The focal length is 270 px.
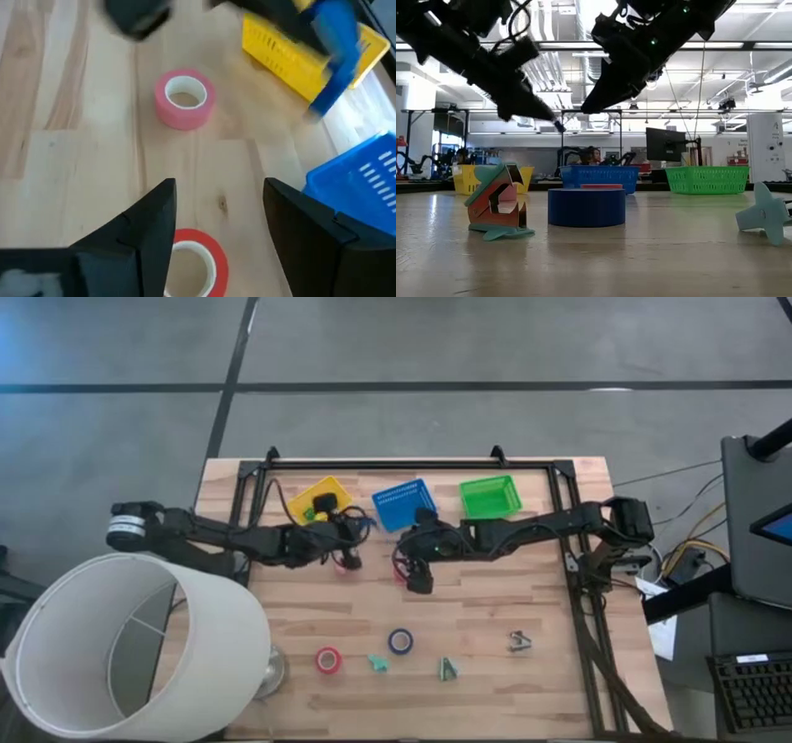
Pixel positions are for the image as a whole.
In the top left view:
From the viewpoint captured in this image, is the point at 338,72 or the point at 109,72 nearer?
the point at 338,72

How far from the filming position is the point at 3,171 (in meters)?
0.228

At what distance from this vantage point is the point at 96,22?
0.329m

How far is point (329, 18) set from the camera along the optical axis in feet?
0.436

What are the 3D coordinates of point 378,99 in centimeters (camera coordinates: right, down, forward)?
(23.8, -6.5, 34.9)

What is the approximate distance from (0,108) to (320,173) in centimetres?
29.5

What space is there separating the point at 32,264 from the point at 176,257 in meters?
0.198

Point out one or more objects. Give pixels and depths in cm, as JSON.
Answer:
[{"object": "red tape roll", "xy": [195, 263], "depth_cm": 22.0}]

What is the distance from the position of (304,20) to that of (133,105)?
0.191 metres

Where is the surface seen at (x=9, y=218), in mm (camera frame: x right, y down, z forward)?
(-149, 55, 212)

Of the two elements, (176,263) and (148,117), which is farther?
(148,117)

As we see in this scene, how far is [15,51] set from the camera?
0.948 feet

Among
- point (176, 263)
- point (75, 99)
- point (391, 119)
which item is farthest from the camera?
point (391, 119)

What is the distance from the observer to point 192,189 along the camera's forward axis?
0.249 m

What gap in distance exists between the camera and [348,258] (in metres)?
0.061

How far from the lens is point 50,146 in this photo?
0.805ft

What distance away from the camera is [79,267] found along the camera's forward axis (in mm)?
36

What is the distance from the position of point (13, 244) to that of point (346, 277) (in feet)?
0.754
